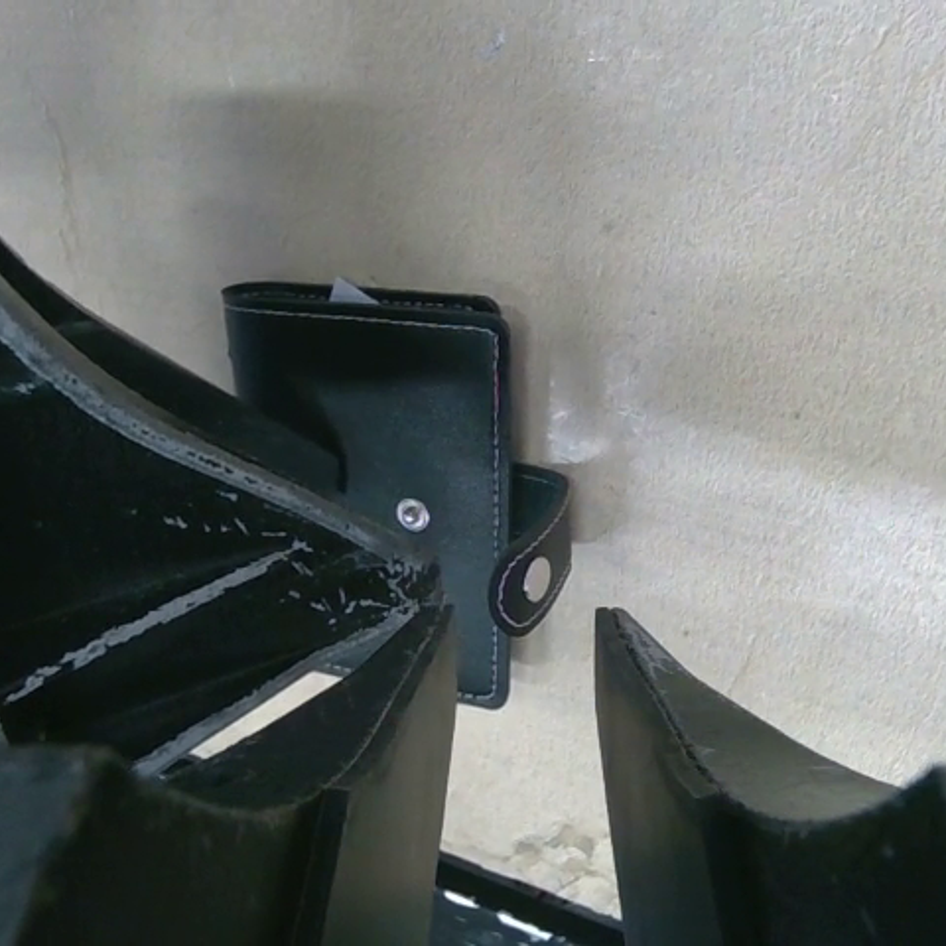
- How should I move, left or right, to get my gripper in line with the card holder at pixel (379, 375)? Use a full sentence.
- To line up with the card holder at pixel (379, 375), the gripper must shift left.
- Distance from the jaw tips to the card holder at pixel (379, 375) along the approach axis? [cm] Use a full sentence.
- The forward offset of the card holder at pixel (379, 375) from the gripper's fingertips along the gripper's axis is 7.6 centimetres.
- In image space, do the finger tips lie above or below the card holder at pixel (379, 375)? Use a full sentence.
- In the camera image, the finger tips are below the card holder at pixel (379, 375).
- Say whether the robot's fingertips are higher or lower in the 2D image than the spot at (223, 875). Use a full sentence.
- In the 2D image, the robot's fingertips appear higher than the spot at (223, 875).
